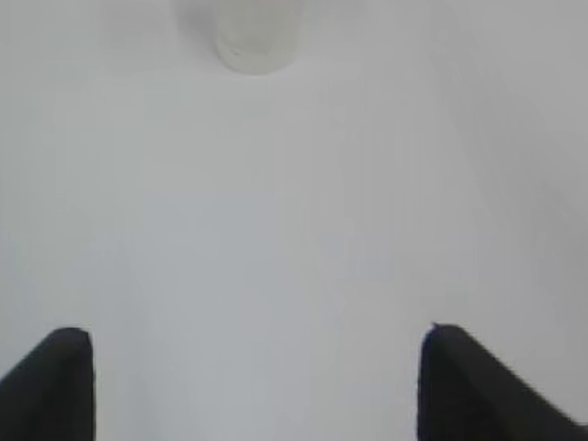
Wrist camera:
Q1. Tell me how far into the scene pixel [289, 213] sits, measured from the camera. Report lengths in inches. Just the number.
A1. 16.7

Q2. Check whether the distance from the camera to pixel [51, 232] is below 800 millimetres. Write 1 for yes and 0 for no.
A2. 1

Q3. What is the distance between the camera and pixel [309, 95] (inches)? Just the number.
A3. 18.8

